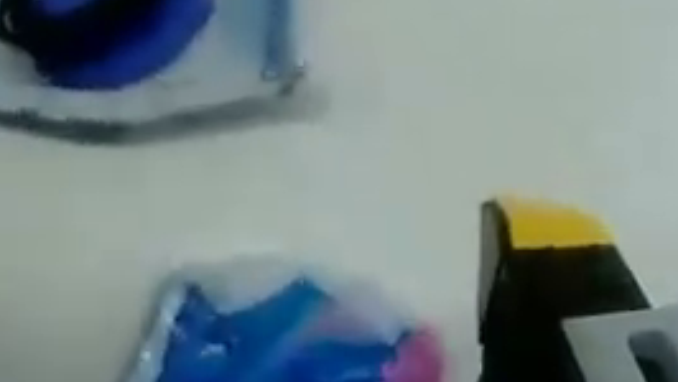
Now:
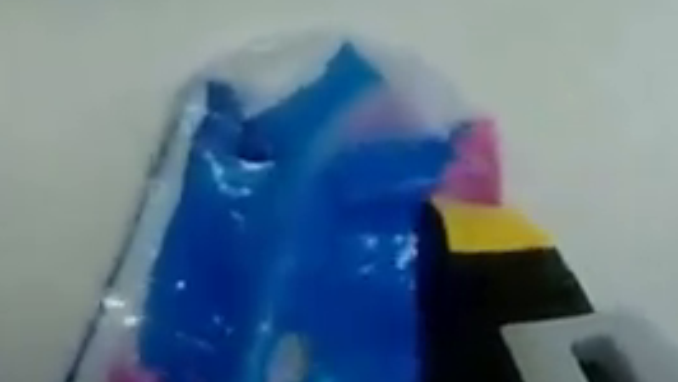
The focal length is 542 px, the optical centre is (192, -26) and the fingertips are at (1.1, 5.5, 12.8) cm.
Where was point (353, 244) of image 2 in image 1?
out of view
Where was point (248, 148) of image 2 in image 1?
[220, 337]
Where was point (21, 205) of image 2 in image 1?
[15, 374]
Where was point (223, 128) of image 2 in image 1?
[199, 318]
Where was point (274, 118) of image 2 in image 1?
[244, 316]
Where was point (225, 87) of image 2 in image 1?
[200, 289]
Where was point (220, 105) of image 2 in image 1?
[197, 298]
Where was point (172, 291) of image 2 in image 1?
out of view
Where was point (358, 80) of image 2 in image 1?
[317, 300]
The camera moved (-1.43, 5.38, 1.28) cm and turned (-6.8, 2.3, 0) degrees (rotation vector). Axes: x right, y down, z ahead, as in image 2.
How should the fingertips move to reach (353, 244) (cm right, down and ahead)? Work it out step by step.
Match in image 1: out of view, so can't triangulate
Estimated depth ≈ 12.8 cm
Right of the camera ≈ 4.3 cm
Down from the camera ≈ 7.3 cm
From the fingertips = (right, down, depth) − fingertips = (4.3, 7.3, 12.8) − (1.1, 5.5, 12.8) = (3.2, 1.8, 0.0) cm
Is that point where the fingertips would close? maybe
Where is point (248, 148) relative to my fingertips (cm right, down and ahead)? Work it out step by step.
Match in image 1: (220, 337)
Lens distortion: too large to triangulate
Estimated depth ≈ 15.2 cm
Right of the camera ≈ 1.6 cm
Down from the camera ≈ 5.1 cm
From the fingertips = (right, down, depth) − fingertips = (1.6, 5.1, 15.2) − (1.1, 5.5, 12.8) = (0.5, -0.4, 2.4) cm
Is that point where the fingertips would close? no
